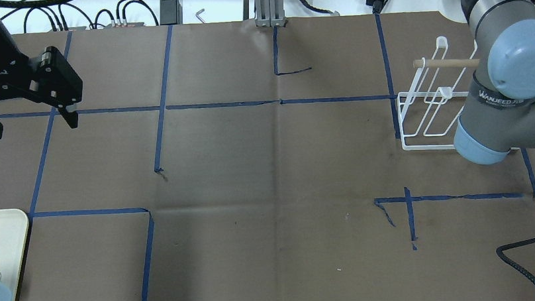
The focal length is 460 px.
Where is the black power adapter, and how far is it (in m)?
(171, 10), 1.205 m
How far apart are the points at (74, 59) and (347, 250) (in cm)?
76.0
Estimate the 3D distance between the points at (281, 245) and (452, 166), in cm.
36.9
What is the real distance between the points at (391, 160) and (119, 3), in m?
0.820
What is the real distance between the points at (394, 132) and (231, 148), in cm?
33.3
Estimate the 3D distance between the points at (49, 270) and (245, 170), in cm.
41.4
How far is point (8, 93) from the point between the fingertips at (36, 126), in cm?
8.2
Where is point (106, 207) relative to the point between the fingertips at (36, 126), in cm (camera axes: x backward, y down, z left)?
-34.6, 9.4, 3.6
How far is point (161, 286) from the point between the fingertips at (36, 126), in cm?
37.2
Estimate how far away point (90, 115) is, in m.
0.995
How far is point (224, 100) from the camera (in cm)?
99.1
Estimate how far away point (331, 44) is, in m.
1.041
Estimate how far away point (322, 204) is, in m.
0.876
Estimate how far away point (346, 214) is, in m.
0.868
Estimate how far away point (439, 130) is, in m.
0.930
